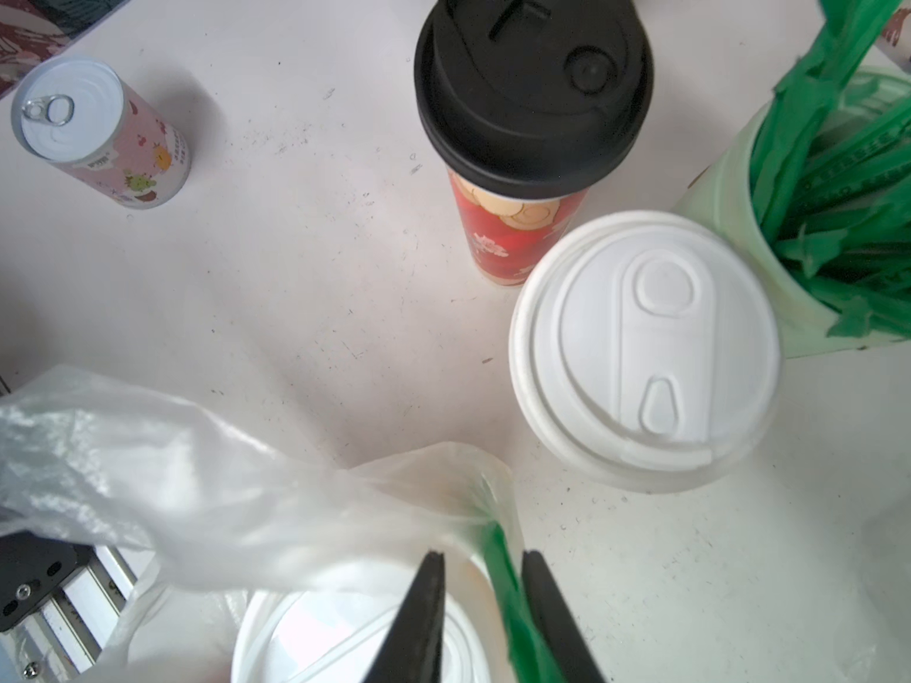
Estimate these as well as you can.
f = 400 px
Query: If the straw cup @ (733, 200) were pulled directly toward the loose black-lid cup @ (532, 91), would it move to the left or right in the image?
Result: left
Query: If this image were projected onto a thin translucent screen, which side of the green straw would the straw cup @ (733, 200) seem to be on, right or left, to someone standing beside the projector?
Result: right
